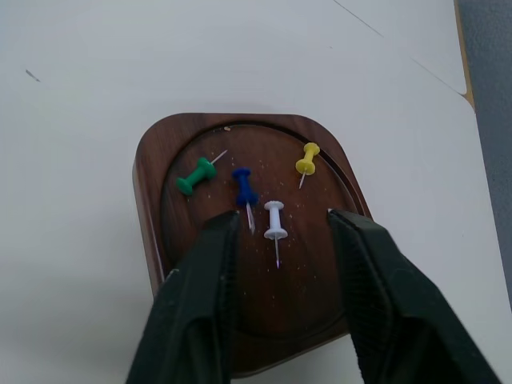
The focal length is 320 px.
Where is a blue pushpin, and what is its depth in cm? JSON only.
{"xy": [246, 198], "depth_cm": 12.8}
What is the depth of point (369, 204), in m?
0.181
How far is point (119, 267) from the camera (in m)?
0.108
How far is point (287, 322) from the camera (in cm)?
10.6
